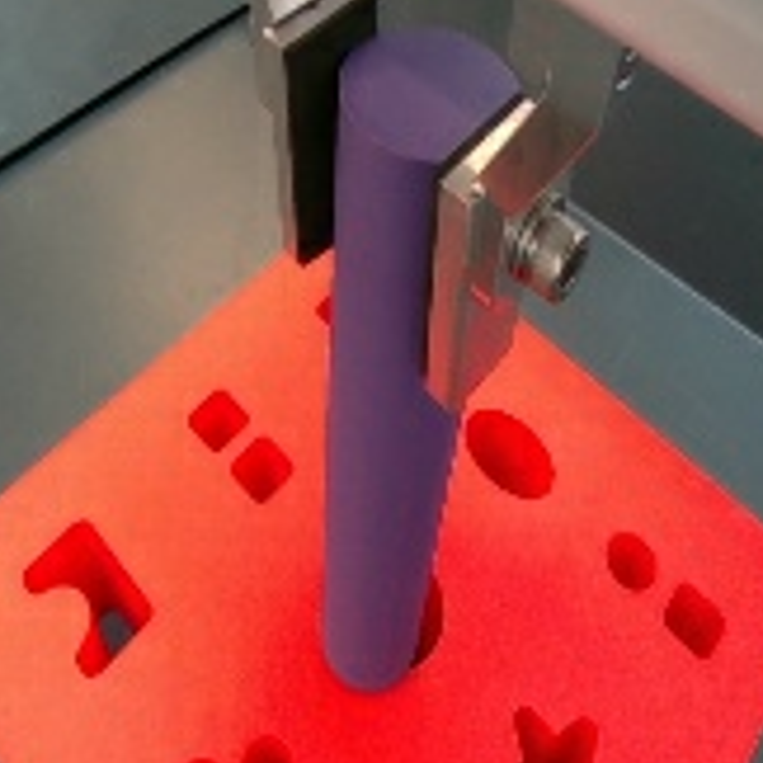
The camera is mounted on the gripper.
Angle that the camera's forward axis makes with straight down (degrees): 42
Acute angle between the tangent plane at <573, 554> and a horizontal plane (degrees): 1
